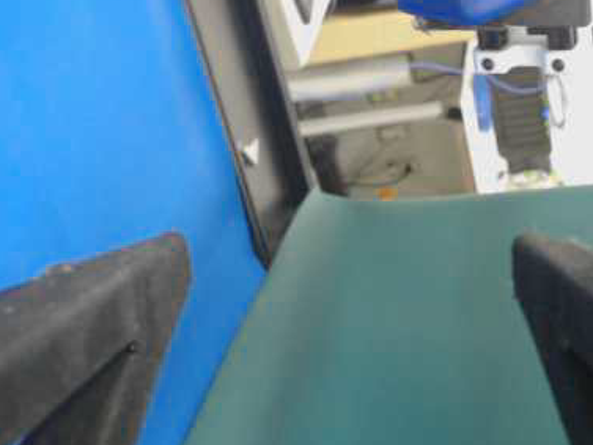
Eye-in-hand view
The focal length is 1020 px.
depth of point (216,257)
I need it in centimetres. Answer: It's roughly 81.9 cm from the lens.
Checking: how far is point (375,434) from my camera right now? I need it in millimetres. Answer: Its depth is about 705 mm.
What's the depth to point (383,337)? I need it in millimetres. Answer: I'd estimate 808 mm.
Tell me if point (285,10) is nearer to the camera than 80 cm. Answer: No
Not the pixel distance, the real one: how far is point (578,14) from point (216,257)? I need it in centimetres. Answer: Estimated: 48.3 cm.
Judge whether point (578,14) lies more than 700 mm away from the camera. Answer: No
